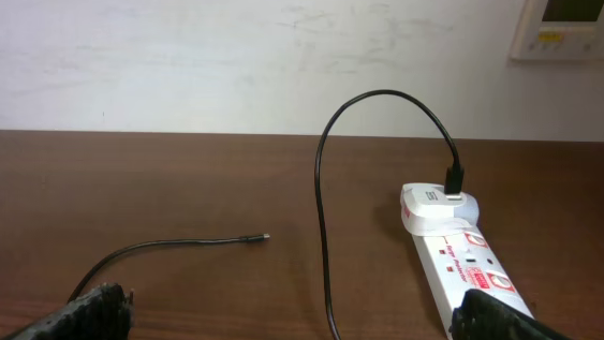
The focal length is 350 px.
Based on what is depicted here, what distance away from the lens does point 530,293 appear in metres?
0.318

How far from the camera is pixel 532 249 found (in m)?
0.373

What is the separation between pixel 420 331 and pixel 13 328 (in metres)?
0.328

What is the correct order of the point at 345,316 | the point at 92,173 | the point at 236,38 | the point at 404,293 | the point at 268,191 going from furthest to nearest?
the point at 236,38
the point at 92,173
the point at 268,191
the point at 404,293
the point at 345,316

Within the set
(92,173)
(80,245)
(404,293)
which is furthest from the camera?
(92,173)

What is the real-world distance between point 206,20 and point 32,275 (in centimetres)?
41.0

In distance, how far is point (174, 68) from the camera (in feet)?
1.878

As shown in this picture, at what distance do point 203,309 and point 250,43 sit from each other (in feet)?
1.355

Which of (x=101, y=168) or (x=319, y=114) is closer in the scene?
(x=101, y=168)

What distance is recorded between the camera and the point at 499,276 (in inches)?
11.83

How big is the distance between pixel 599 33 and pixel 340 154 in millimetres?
435

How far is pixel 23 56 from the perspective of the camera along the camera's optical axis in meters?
0.562

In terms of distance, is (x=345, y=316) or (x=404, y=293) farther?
(x=404, y=293)

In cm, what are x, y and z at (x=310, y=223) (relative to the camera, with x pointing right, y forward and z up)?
(1.0, 40.2, -6.2)

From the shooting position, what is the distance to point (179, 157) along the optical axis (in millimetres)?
542

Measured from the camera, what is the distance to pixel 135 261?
1.125 ft

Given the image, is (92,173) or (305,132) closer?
(92,173)

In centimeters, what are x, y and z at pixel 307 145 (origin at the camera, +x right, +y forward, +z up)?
(0.9, 59.2, 4.2)

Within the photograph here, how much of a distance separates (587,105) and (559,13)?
0.181 m

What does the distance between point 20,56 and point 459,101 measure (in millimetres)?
737

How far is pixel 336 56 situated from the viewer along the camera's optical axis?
56.4 centimetres

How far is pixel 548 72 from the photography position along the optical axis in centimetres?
57.8

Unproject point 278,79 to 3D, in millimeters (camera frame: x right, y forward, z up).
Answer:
(-39, 583, 150)
